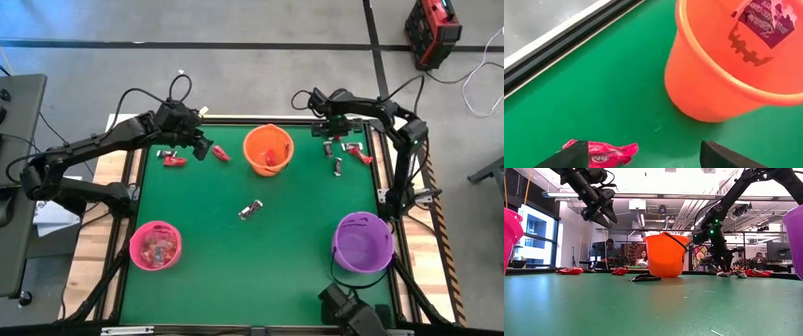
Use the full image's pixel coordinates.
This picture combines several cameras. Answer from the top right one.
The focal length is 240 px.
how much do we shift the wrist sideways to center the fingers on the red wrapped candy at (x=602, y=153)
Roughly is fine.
left by 4 cm
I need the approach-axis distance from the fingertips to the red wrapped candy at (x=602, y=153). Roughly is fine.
14 cm
